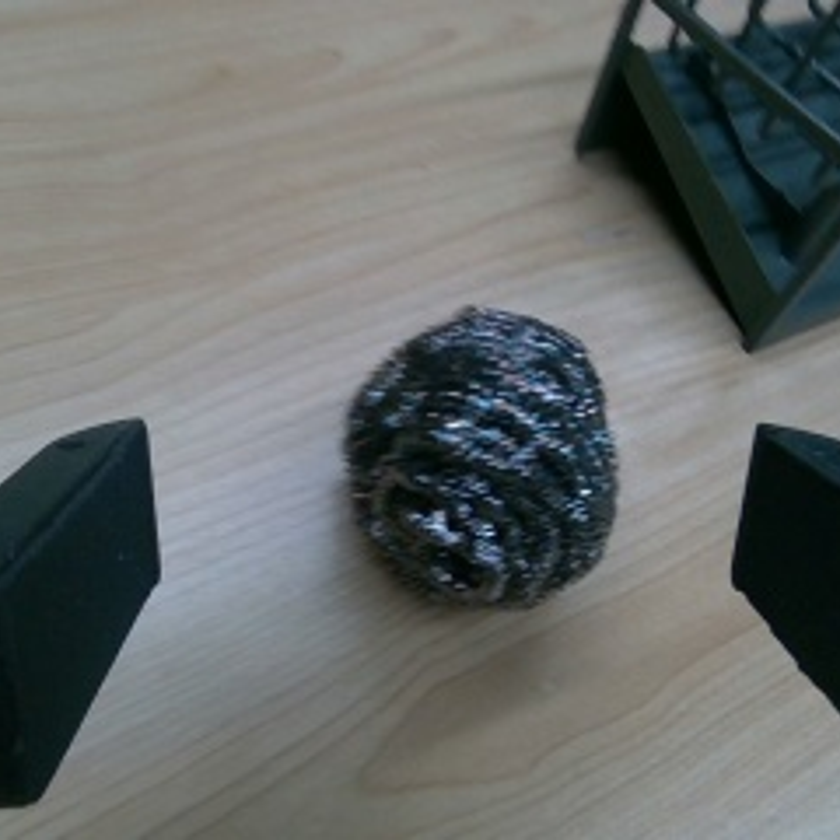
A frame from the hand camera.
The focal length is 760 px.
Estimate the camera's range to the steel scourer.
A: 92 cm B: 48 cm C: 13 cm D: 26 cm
C

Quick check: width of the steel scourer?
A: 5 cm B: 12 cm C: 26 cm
A

